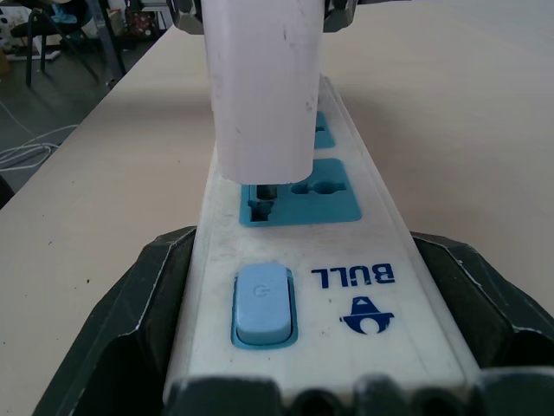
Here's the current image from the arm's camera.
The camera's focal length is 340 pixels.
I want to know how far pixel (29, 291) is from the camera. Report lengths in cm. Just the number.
12.9
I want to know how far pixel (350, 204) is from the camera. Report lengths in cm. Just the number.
9.4
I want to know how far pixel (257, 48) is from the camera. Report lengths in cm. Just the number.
6.4
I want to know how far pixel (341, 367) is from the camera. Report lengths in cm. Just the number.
6.2
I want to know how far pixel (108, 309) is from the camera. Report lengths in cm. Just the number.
6.3
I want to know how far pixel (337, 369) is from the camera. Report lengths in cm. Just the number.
6.1
